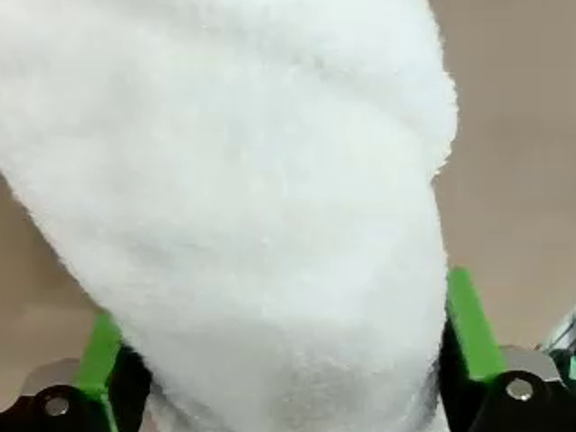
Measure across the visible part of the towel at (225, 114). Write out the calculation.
Physical span ~ 7.3 cm
Endpoints: (1, 171), (442, 60)
Apparent span = sqrt((442 - 1)**2 + (171 - 60)**2) = 455 px
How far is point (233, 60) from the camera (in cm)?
8.6
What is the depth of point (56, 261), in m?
0.153
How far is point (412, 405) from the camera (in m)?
0.117
